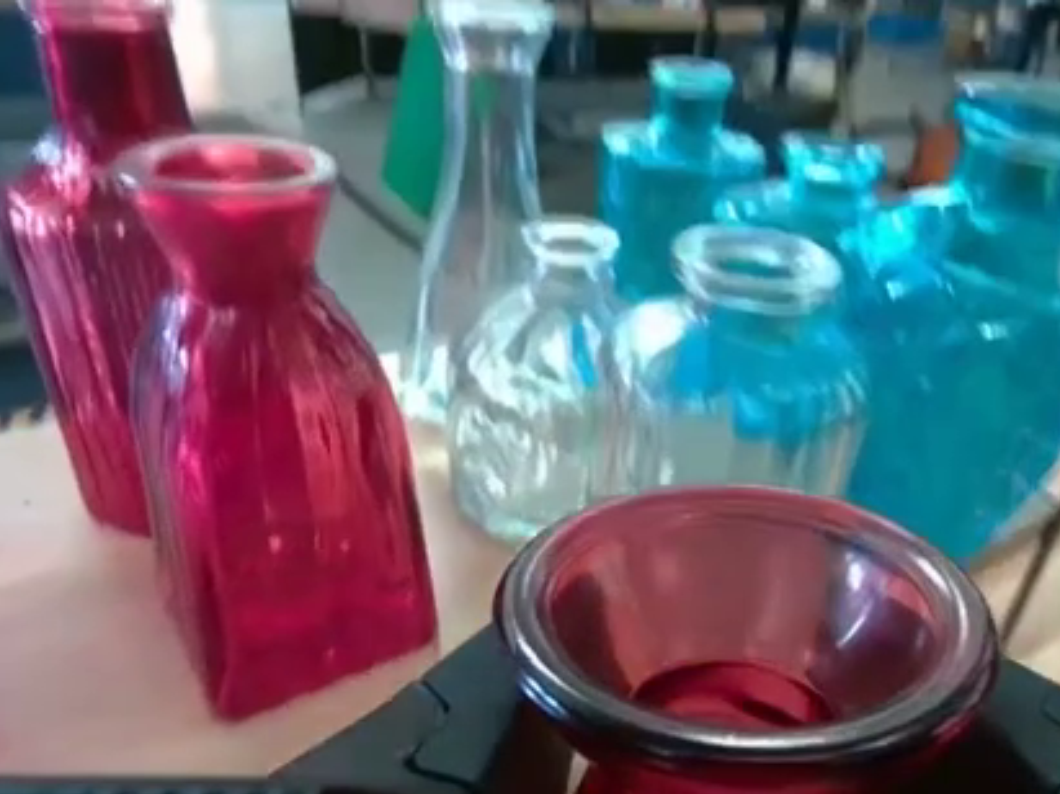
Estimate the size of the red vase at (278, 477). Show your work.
Actual span ≈ 11.5 cm
Opposite edges: (217, 137), (316, 685)
Apparent span = √((316 - 217)² + (685 - 137)²) = 557 px
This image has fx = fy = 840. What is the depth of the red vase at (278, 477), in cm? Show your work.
Distance from the camera = focal length × actual span / apparent span = 840 × 11.5 / 557 = 17.3 cm
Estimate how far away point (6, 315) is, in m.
2.34
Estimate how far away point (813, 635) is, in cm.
9.0
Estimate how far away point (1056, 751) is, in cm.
6.3
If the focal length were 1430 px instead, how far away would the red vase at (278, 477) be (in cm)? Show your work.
Distance from the camera = focal length × actual span / apparent span = 1430 × 11.5 / 557 = 29.5 cm
